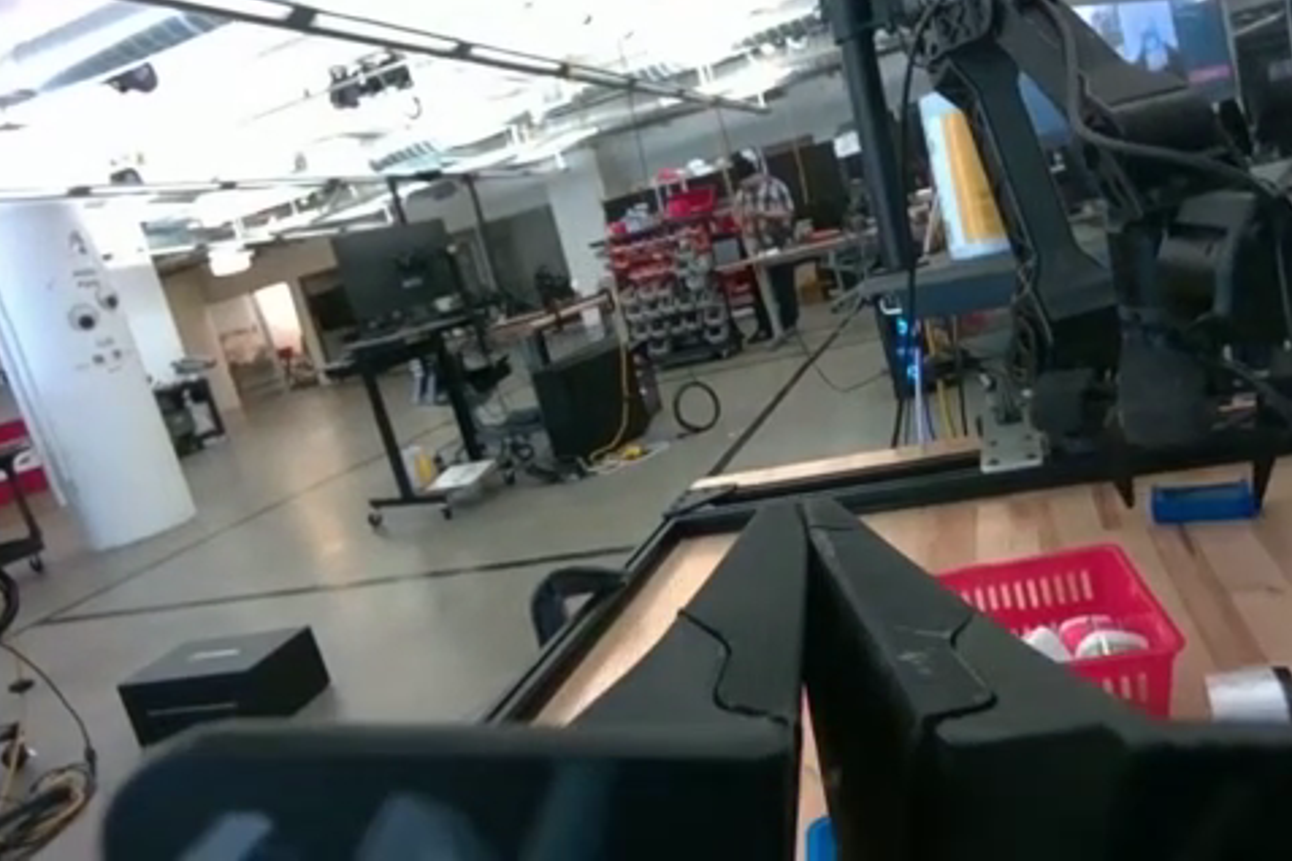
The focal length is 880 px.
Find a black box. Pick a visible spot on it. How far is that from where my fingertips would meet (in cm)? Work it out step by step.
Where the fingertips would meet: pixel (801, 535), depth ~ 11.0 cm
Black box: pixel (239, 675), depth ~ 255.3 cm
Ahead = object depth - fingertip depth = 255.3 - 11.0 = 244.3 cm
Right of the fingertips ~ -142.0 cm
Down from the fingertips ~ 84.3 cm
Total distance = sqrt(ahead**2 + right**2 + down**2) = sqrt(244.3**2 + (-142.0)**2 + 84.3**2) = 294.9 cm
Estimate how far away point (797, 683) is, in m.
0.063
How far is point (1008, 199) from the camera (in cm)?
69.6
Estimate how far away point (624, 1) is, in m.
5.066
